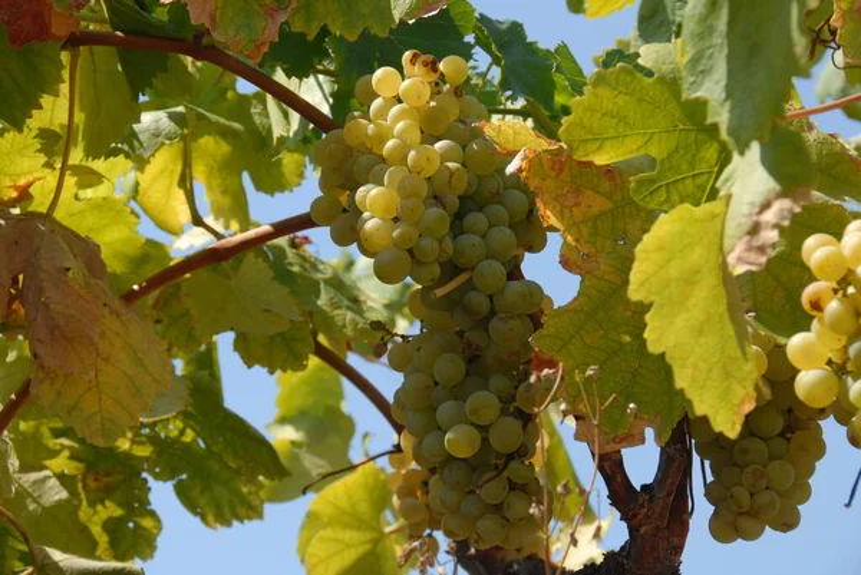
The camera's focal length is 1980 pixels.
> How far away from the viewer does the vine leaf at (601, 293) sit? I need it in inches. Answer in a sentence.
Relative to the camera, the vine leaf at (601, 293) sits at a depth of 38.6 inches.
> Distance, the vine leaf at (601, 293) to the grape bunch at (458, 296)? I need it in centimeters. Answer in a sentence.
The vine leaf at (601, 293) and the grape bunch at (458, 296) are 10.7 centimeters apart.
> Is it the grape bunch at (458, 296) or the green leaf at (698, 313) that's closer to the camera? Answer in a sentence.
The grape bunch at (458, 296) and the green leaf at (698, 313) differ in depth, and the closer of them is the green leaf.
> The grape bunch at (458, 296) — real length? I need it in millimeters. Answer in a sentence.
End to end, the grape bunch at (458, 296) spans about 266 millimeters.
